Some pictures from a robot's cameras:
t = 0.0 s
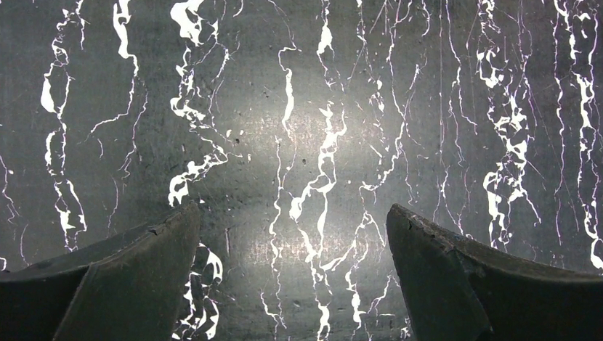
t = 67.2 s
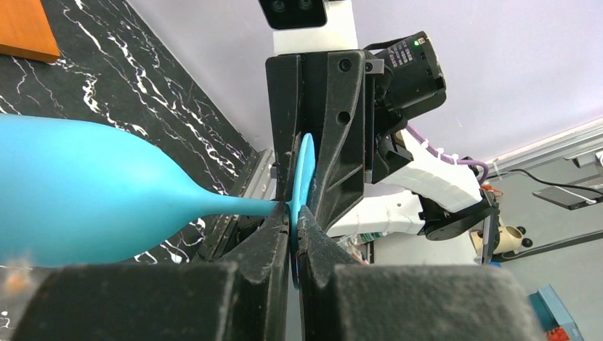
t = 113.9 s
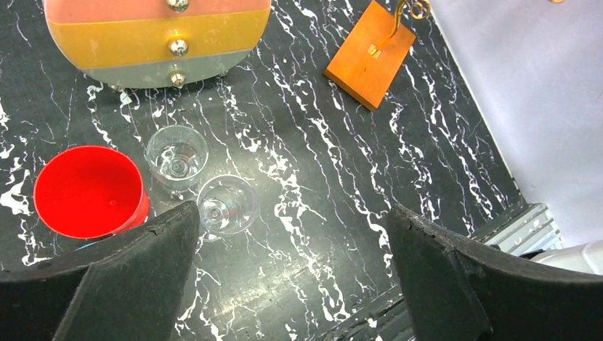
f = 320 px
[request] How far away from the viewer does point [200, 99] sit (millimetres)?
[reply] 494 mm
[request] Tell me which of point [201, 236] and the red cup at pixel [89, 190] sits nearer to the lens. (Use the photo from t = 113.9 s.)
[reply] The red cup at pixel [89, 190]
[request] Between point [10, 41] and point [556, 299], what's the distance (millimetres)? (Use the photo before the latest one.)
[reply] 2817 mm
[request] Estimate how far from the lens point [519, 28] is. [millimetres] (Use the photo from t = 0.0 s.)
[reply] 350 mm
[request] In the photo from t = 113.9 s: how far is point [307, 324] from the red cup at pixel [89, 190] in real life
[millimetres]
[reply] 354 mm
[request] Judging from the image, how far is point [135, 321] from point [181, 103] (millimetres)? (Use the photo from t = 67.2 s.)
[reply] 636 mm
